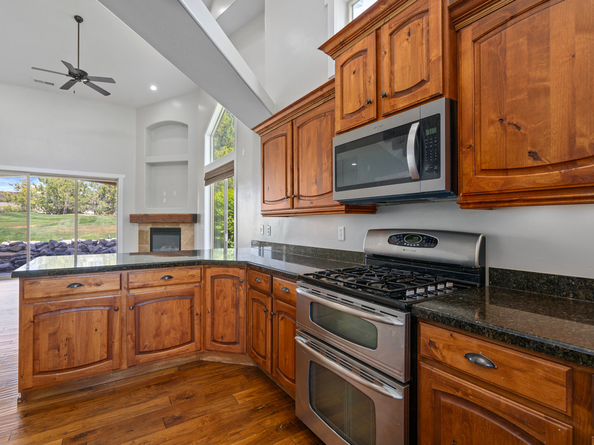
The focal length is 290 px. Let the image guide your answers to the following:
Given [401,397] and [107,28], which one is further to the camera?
[107,28]

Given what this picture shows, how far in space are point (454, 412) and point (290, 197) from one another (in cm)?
177

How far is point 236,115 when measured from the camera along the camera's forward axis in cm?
346

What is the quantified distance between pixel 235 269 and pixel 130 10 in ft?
6.82

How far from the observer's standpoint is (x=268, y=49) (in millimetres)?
3455

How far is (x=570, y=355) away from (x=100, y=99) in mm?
8375

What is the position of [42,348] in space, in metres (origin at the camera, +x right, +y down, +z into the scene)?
(-1.72, 0.85, 1.96)

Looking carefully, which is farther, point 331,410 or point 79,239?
point 79,239

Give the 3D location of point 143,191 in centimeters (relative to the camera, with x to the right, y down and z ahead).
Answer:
(-364, -74, 685)

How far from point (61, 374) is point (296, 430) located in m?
1.67

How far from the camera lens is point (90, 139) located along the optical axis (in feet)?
21.2

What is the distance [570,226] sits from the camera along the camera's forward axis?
119 cm

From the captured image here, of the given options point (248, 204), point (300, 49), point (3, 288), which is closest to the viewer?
point (300, 49)

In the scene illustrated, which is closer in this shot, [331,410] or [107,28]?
[331,410]

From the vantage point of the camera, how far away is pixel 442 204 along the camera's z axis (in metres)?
1.64

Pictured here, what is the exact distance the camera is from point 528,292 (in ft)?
4.20

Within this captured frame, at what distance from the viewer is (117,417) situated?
5.96 ft

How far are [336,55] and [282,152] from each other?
0.89m

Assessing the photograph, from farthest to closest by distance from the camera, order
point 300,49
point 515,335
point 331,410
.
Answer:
point 300,49
point 331,410
point 515,335

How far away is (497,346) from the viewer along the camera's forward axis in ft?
2.87

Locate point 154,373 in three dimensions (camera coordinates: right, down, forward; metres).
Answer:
(-1.16, 1.22, 2.34)

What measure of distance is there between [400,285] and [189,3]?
2353 mm

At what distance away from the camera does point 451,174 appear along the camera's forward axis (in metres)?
1.31
